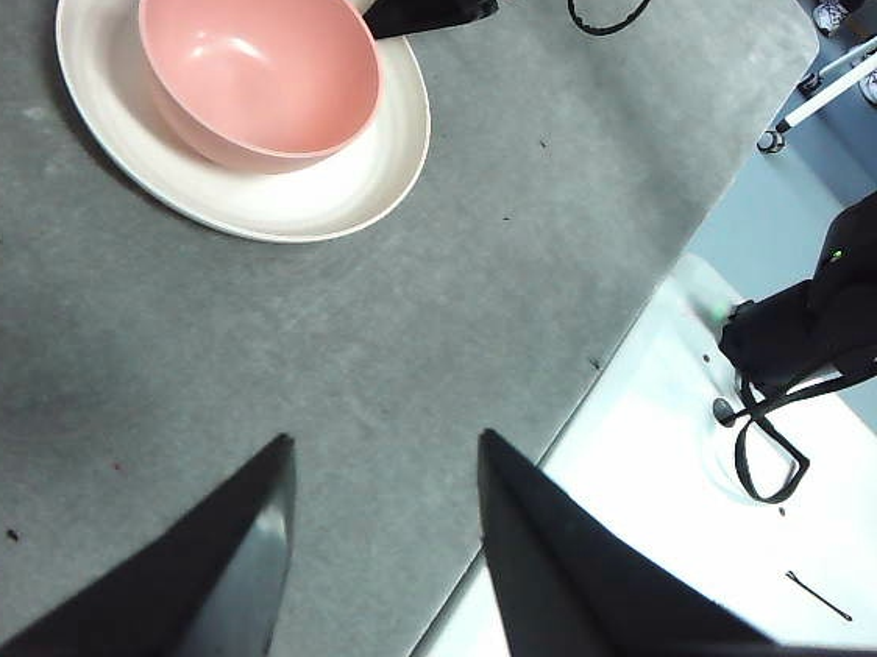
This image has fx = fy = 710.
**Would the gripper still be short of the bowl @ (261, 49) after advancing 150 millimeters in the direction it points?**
Yep.

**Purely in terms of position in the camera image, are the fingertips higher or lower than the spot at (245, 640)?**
Higher.

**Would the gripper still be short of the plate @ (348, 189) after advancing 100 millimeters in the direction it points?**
Yep.

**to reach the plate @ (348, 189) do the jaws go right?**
Nope.

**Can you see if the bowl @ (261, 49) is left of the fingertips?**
Yep.

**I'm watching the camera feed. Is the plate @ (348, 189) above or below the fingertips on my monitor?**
Above.

